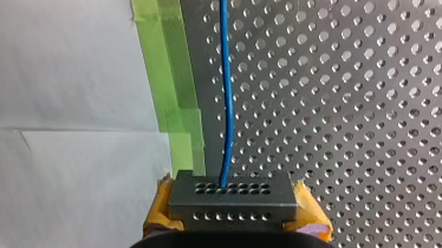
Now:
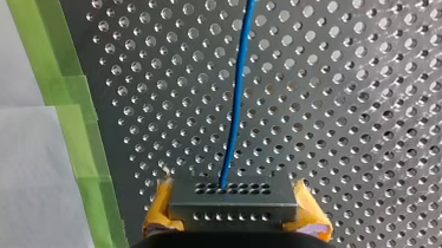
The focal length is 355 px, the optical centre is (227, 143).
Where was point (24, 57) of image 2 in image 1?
[147, 89]
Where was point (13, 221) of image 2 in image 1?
[109, 227]
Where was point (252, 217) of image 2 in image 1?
moved
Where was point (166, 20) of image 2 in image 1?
[281, 68]
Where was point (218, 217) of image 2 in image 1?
moved
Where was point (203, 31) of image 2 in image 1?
[314, 80]
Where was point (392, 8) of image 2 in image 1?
out of view
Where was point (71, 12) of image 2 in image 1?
[196, 55]
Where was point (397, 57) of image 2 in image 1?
out of view
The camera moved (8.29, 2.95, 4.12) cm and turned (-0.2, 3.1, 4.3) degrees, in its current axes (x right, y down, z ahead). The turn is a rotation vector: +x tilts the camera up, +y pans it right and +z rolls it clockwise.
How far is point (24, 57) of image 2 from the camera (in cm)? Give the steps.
Same point in image 1: (147, 89)
Lens distortion: small
Corrected for the turn = (147, 89) rotated by (0.2, -3.1, -4.3) degrees = (123, 94)
Parallax in x = 123 - 24 = 99 px
Pixels from centre = 123 - 227 = -104 px
Depth = (focal length × move right - pixels from centre × move ahead) / parallax = (355 × 8.29 - (-104) × 4.12) / 99 = (2942.95 - (-428.48)) / 99 = 3371.43 / 99 = 34.1 cm
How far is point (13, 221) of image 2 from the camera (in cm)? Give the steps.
Same point in image 1: (109, 227)
Lens distortion: small
Corrected for the turn = (109, 227) rotated by (0.2, -3.1, -4.3) degrees = (94, 237)
Parallax in x = 94 - 13 = 81 px
Pixels from centre = 94 - 227 = -133 px
Depth = (focal length × move right - pixels from centre × move ahead) / parallax = (355 × 8.29 - (-133) × 4.12) / 81 = (2942.95 - (-547.96)) / 81 = 3490.91 / 81 = 43.1 cm
